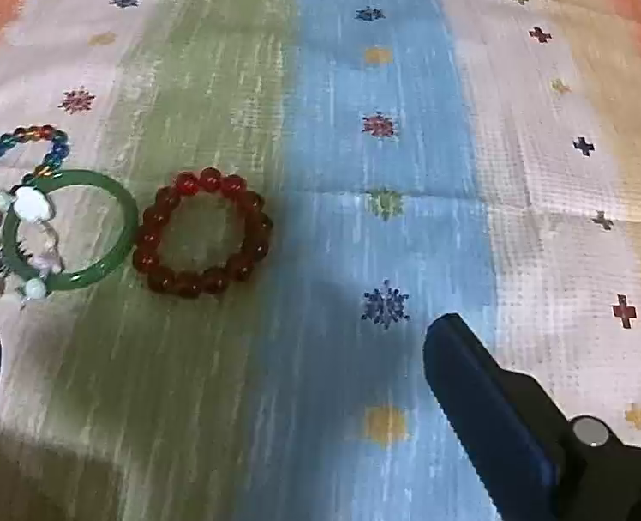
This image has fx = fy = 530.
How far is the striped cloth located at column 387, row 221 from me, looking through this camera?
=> around 27.7 cm
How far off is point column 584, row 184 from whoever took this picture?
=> around 30.3 cm
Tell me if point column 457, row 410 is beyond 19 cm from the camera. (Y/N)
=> N
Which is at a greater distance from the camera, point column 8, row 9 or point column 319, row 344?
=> point column 8, row 9
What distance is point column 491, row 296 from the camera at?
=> around 26.1 cm
